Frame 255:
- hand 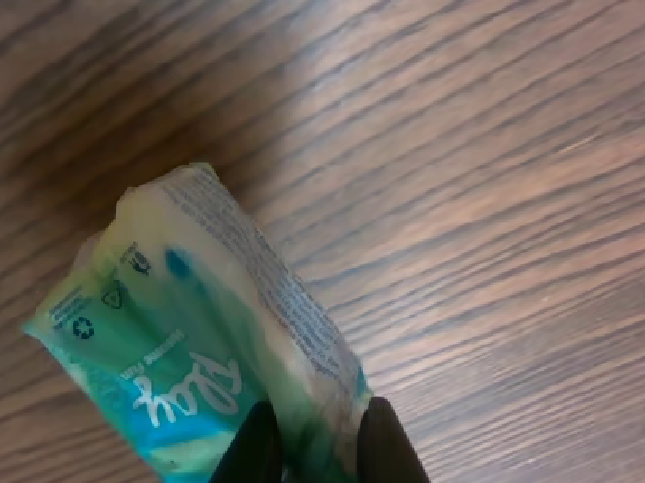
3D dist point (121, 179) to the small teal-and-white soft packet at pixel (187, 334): 6.7 centimeters
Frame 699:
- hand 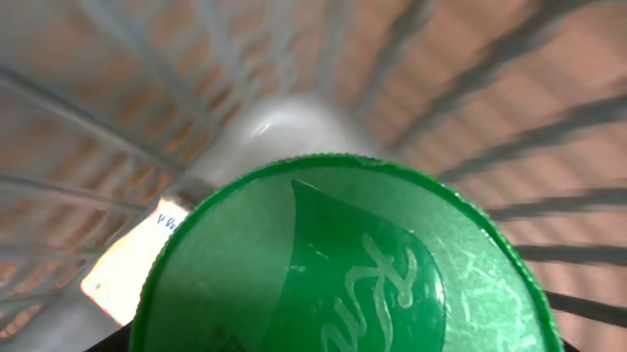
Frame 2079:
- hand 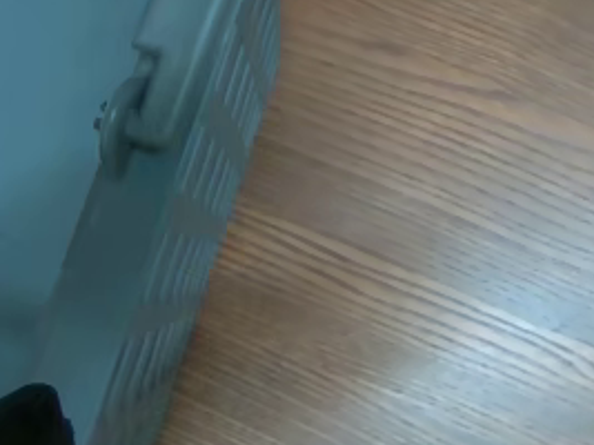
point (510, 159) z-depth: 41.7 centimeters
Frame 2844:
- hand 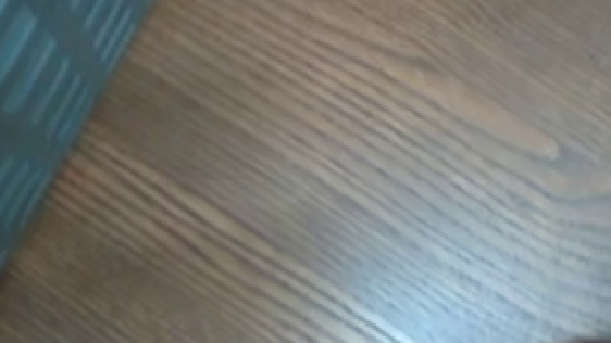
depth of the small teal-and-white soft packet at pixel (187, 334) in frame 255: 8.9 centimeters
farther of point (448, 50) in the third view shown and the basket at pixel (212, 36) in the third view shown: point (448, 50) in the third view shown
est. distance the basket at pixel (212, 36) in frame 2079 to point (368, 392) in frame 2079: 30.0 centimeters
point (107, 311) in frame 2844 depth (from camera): 33.3 centimeters
